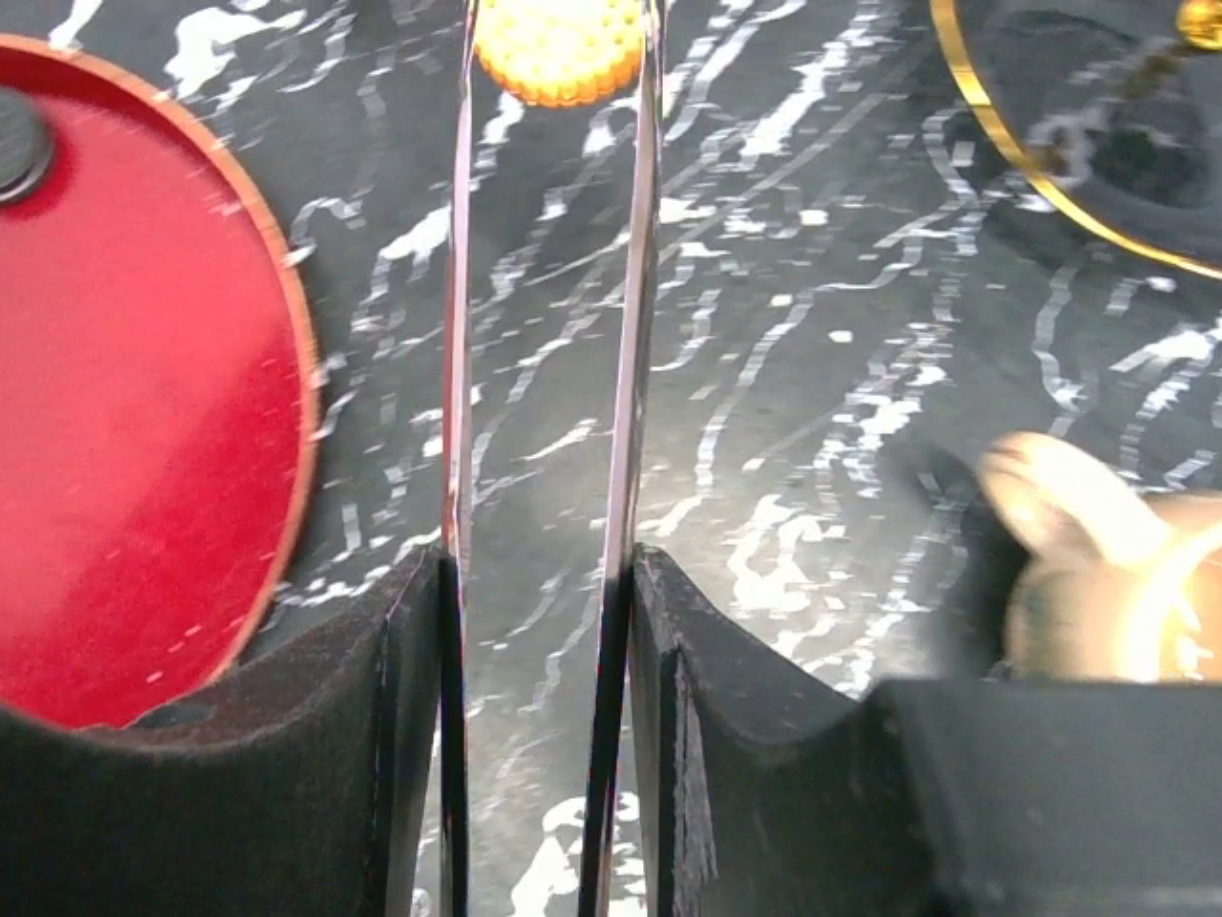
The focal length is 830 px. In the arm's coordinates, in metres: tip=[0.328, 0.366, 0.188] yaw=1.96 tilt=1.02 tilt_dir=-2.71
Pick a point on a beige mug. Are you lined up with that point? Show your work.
Beige mug: pixel (1177, 553)
Where the gripper would land if lowered vertically: (581, 579)
Offset right in the picture ≈ 0.167 m
Offset up in the picture ≈ 0.004 m
Picture right, in the arm's axes = (cos(yaw), sin(yaw)) = (cos(1.96), sin(1.96)) = (-0.379, 0.925)
Picture up, in the arm's axes = (-sin(yaw), cos(yaw)) = (-0.925, -0.379)
Move = offset right * picture right + offset up * picture up = 0.167 * (-0.379, 0.925) + 0.004 * (-0.925, -0.379) = (-0.067, 0.153) m
Goal = tip + move = (0.328, 0.366) + (-0.067, 0.153) = (0.261, 0.519) m
Length of the move = sqrt((-0.067)^2 + 0.153^2) = 0.167 m
Lined up (within 0.02 m)? 0.167 >= 0.02, so no
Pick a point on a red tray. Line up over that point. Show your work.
Red tray: pixel (46, 409)
Where the gripper would land if lowered vertically: (581, 579)
Offset right in the picture ≈ -0.210 m
Offset up in the picture ≈ 0.067 m
Picture right, in the arm's axes = (cos(yaw), sin(yaw)) = (cos(1.96), sin(1.96)) = (-0.379, 0.925)
Picture up, in the arm's axes = (-sin(yaw), cos(yaw)) = (-0.925, -0.379)
Move = offset right * picture right + offset up * picture up = -0.210 * (-0.379, 0.925) + 0.067 * (-0.925, -0.379) = (0.018, -0.220) m
Goal = tip + move = (0.328, 0.366) + (0.018, -0.220) = (0.346, 0.146) m
Length of the move = sqrt(0.018^2 + (-0.220)^2) = 0.221 m
Already lined up (within 0.02 m)? 0.221 >= 0.02, so no
